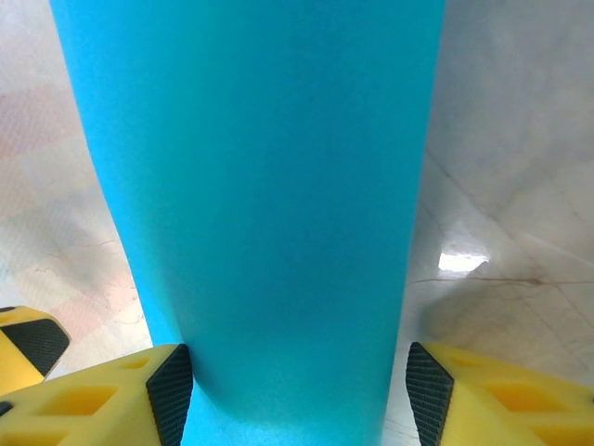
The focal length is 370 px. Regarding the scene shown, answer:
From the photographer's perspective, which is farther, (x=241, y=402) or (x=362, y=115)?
(x=241, y=402)

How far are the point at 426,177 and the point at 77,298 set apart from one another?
9.24 inches

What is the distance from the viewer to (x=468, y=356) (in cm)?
7.9

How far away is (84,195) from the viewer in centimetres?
16.3

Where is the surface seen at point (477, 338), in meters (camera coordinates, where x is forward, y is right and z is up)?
(0.088, 0.045, -0.028)

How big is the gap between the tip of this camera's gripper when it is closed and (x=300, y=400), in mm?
14

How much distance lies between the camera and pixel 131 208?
8.8 centimetres

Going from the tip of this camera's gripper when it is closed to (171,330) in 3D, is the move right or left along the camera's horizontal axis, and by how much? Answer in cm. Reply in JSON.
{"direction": "left", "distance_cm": 3.5}

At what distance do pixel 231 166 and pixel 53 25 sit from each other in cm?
9.8

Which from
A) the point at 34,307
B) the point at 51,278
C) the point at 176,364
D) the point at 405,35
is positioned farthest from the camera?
the point at 34,307

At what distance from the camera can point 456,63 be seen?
0.064 metres

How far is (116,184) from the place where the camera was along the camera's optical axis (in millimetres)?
89

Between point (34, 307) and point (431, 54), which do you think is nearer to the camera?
point (431, 54)

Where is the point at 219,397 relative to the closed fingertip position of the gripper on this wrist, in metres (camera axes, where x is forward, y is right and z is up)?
(0.008, -0.022, -0.013)

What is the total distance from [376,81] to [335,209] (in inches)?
1.01

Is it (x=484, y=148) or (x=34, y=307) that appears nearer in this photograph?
(x=484, y=148)

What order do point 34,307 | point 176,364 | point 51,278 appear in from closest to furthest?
point 176,364 → point 51,278 → point 34,307

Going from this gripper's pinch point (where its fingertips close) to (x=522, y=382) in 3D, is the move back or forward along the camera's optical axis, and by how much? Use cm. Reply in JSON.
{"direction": "back", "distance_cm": 2.4}

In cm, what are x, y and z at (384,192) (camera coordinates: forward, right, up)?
(7.5, 1.9, 0.6)

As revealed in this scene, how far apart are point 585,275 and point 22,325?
0.642 feet

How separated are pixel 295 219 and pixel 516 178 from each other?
4.3cm

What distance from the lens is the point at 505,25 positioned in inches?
2.30

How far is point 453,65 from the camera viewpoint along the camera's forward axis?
0.212ft

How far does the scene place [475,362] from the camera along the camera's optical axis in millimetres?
76

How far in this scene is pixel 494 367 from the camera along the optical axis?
2.91 inches

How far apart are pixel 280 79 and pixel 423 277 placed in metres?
0.056

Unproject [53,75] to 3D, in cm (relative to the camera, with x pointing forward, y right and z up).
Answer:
(13.3, -8.8, 5.5)
